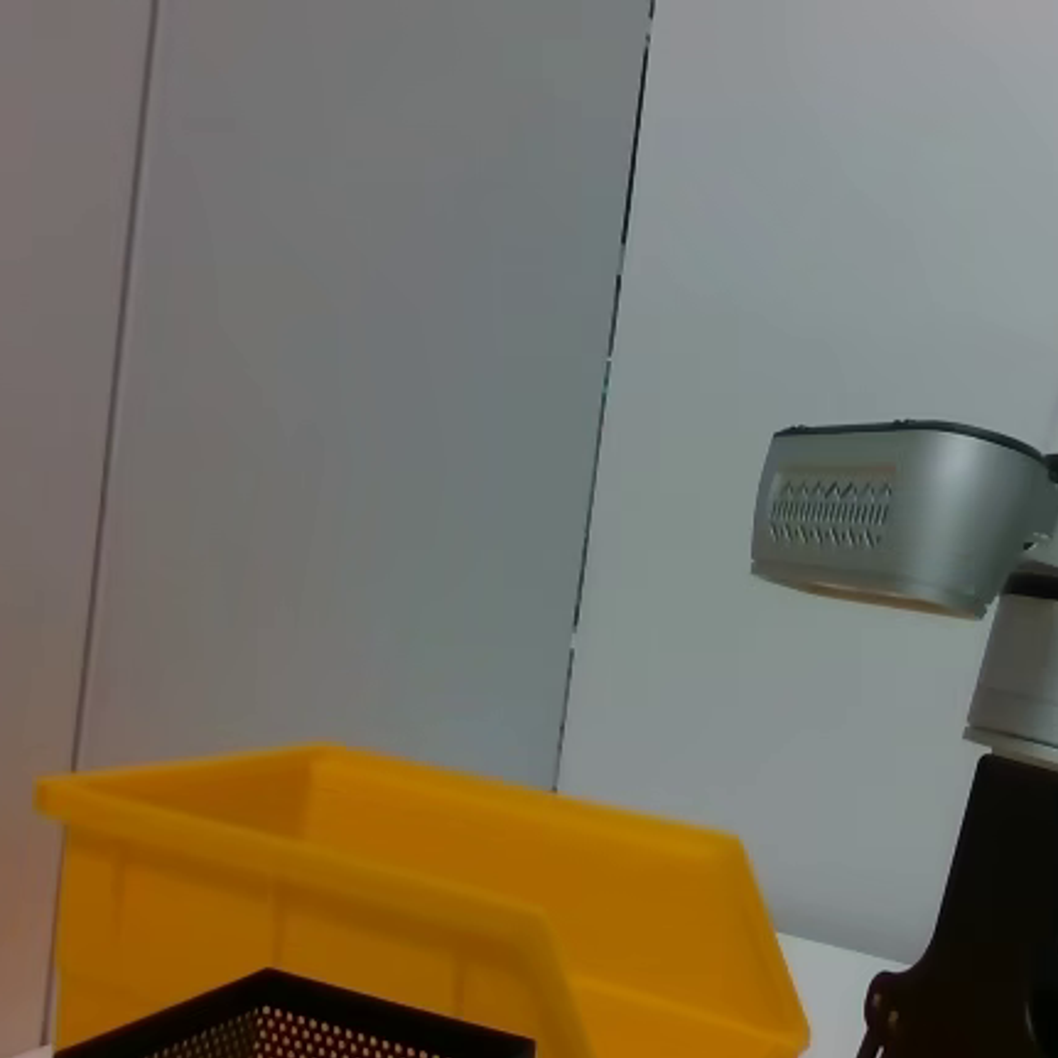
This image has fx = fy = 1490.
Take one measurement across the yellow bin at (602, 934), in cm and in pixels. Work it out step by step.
Real size ≈ 24.0 cm
Edges: (64, 873), (805, 1048)
Apparent size = √((805 - 64)² + (1048 - 873)²) = 761 px
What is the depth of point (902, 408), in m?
0.86
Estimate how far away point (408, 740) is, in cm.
76.7
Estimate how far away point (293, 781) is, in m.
0.57
